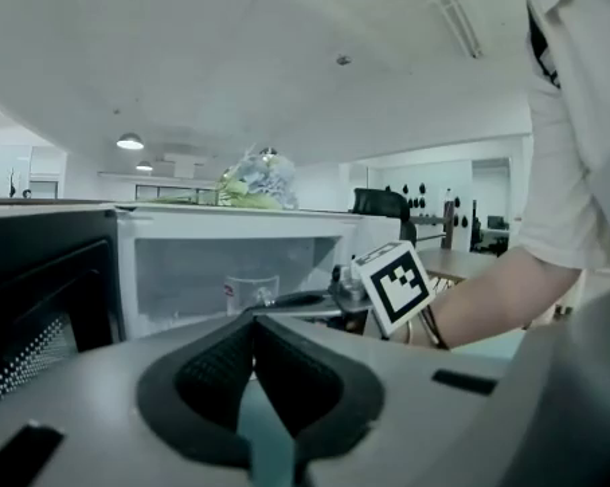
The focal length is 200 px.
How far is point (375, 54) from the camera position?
93.61 inches

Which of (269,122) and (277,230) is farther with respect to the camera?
(269,122)

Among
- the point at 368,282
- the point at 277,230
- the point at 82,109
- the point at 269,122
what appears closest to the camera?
the point at 368,282

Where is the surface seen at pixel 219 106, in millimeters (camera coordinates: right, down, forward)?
(-1884, -3208, 3756)

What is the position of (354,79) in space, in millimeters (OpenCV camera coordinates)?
(1101, -3065, 3191)

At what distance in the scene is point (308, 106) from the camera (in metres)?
4.157

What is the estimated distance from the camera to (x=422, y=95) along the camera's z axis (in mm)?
2753

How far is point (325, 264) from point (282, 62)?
151.59 inches

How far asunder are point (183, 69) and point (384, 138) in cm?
392.6

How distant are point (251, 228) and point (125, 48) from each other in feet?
12.975

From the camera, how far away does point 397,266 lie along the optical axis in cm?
20.6

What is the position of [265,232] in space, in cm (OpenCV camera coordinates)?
(-4.4, -1.2, 22.2)

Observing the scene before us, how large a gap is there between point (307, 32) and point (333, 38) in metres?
0.412

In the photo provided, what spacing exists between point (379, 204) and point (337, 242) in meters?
0.755

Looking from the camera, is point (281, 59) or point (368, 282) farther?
point (281, 59)

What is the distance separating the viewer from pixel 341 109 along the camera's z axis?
3.854 metres

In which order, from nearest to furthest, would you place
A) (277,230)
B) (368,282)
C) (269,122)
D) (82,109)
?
(368,282), (277,230), (82,109), (269,122)

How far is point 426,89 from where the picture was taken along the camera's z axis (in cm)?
265.9

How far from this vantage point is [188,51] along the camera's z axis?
1.952 meters

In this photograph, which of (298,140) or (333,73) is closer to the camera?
(333,73)

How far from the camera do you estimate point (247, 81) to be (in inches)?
118.76

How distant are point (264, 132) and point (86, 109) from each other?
4640 mm

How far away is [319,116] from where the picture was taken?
4.311m
